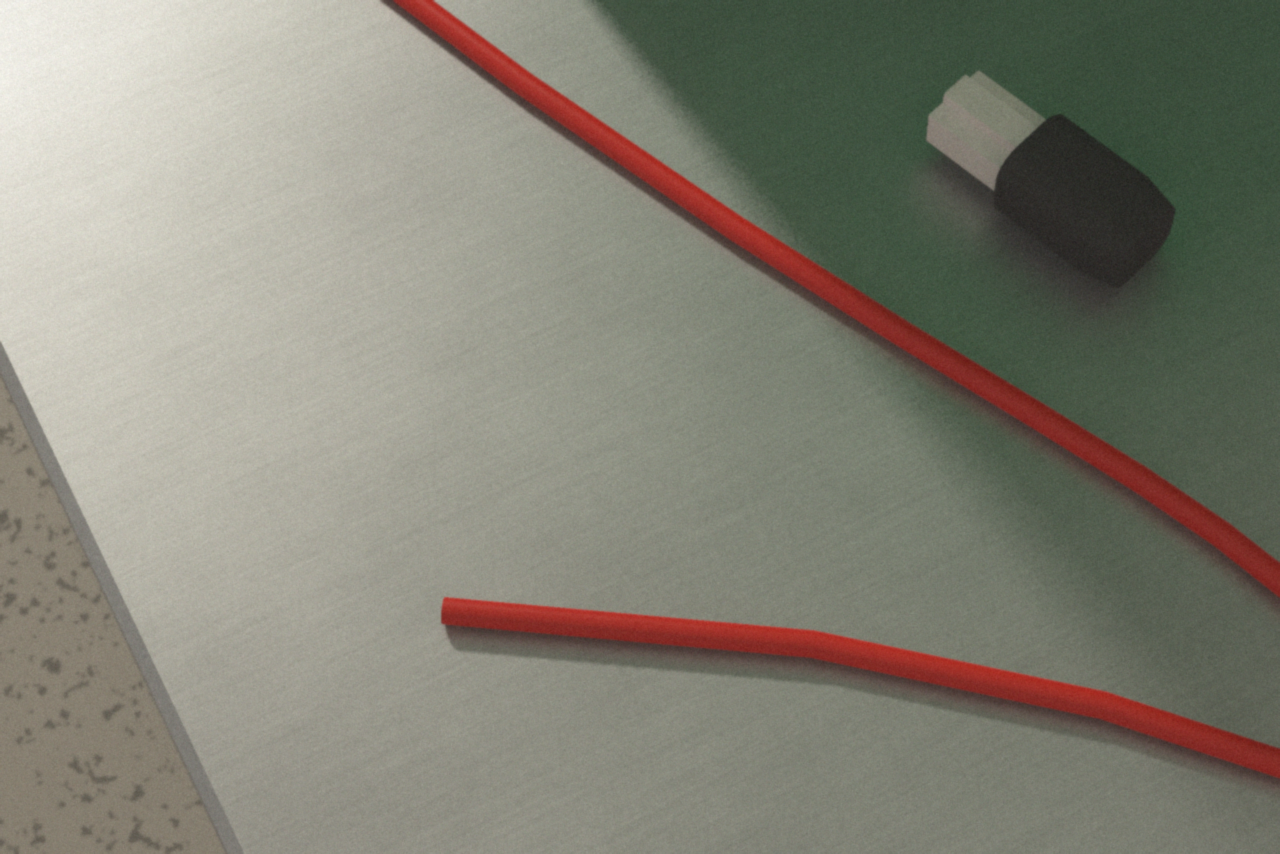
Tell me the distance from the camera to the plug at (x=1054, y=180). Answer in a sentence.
The plug at (x=1054, y=180) has a depth from the camera of 0.430 metres.
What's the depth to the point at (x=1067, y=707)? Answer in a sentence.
The distance between the camera and the point at (x=1067, y=707) comes out to 0.401 metres.
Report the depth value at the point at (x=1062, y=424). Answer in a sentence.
The distance from the camera to the point at (x=1062, y=424) is 0.421 metres.
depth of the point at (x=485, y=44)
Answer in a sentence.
From the lens, the point at (x=485, y=44) is about 0.458 metres away.
